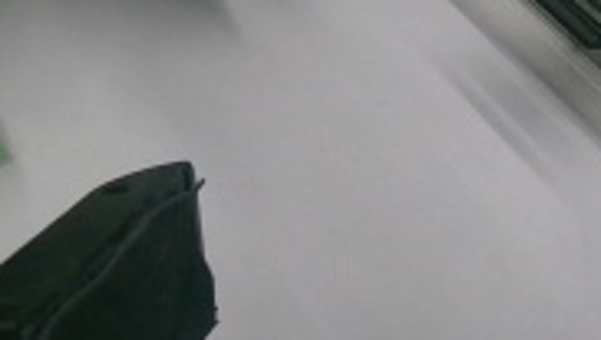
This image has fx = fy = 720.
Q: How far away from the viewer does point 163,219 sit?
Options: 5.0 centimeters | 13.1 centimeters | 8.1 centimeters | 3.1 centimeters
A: 8.1 centimeters
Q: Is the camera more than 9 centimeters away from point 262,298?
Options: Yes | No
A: Yes
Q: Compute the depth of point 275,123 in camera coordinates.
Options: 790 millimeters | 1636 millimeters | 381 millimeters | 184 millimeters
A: 184 millimeters
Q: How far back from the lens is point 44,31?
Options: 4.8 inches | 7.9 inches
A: 7.9 inches
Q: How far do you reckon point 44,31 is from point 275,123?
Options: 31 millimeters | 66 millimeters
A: 66 millimeters
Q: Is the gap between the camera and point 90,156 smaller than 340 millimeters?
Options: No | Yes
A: Yes
